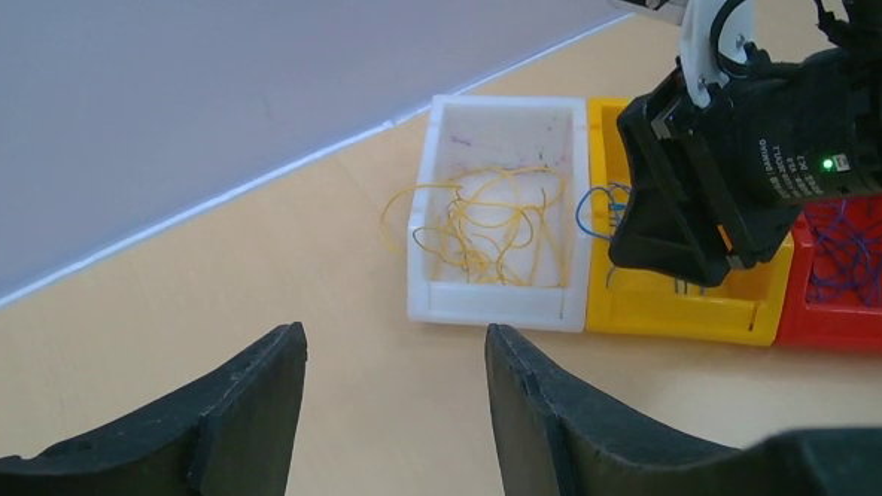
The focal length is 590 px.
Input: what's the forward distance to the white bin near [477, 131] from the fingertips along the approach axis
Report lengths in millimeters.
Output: 313 millimeters
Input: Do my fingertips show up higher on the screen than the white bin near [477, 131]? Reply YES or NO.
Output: NO
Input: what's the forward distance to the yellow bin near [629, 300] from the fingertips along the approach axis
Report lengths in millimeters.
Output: 145 millimeters
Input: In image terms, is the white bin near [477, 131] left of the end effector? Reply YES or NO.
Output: NO
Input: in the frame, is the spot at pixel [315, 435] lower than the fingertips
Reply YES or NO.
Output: YES
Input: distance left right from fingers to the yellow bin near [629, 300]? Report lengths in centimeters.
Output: right by 14.7 centimeters
